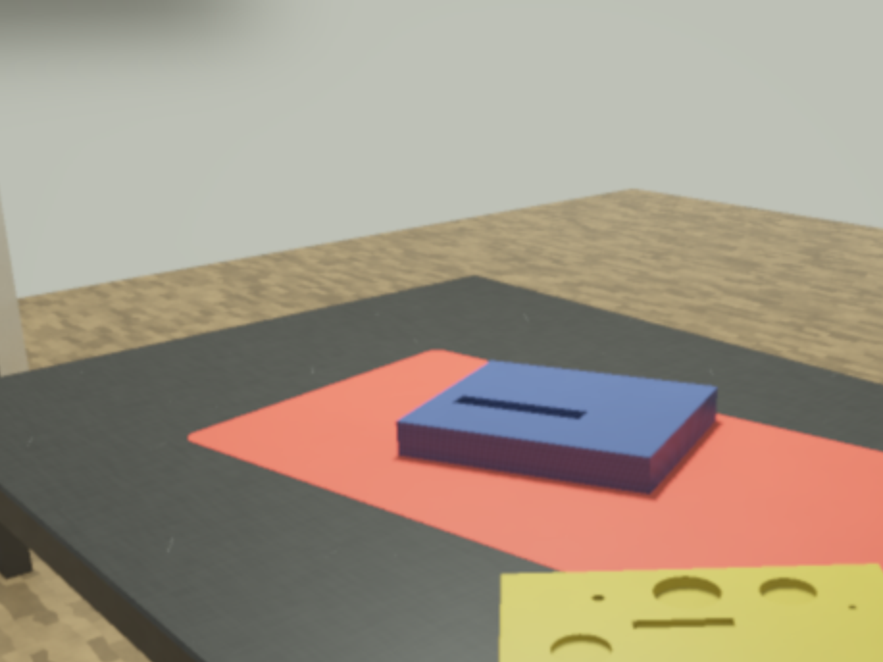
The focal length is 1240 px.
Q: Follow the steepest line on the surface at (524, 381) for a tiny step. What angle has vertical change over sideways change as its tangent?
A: 0°
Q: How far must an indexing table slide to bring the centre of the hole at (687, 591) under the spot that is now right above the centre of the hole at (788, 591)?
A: 1.9 in
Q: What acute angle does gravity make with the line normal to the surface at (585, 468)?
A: 90°
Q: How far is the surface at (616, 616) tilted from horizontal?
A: 0°
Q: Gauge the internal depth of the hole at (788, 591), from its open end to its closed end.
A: 0.2 in
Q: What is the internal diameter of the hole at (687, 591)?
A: 1.3 in
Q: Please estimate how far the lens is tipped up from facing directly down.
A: 74°
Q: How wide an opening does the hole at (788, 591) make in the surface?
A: 1.1 in
